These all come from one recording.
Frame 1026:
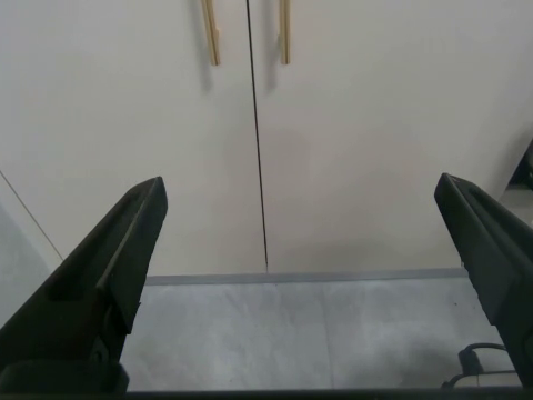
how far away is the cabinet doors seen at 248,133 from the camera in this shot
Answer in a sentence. I'd estimate 50.2 centimeters.
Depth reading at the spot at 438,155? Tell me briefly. 53.7 centimeters from the camera.
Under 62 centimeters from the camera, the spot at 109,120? Yep
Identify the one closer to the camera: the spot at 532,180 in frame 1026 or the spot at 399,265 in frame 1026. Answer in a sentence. Pretty sure it's the spot at 532,180 in frame 1026.
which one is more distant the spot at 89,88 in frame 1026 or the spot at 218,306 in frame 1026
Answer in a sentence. That's the spot at 218,306 in frame 1026.
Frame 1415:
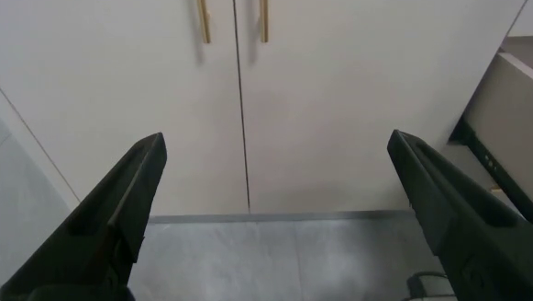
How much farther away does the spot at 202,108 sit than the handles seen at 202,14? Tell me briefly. Around 13.7 centimeters deeper.
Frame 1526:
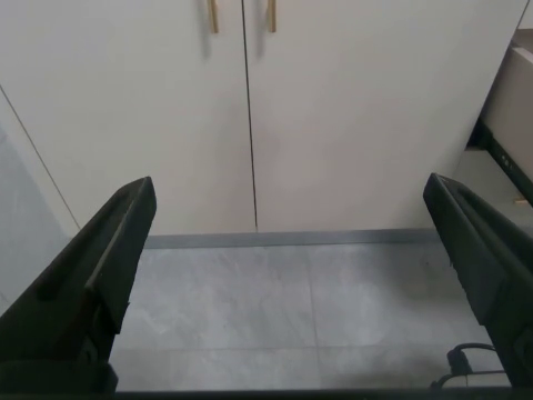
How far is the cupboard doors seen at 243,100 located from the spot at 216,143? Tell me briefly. Looks like 9.6 centimeters.
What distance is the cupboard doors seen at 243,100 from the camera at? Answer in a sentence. The depth is 59.9 centimeters.
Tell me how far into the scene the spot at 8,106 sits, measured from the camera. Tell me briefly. Approximately 57.8 centimeters.
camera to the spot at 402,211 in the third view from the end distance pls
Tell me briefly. Around 61.7 centimeters.
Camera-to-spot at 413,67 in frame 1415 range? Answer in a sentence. The depth is 48.6 centimeters.
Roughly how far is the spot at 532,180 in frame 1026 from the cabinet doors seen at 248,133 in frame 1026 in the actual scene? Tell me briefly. About 44.0 centimeters.
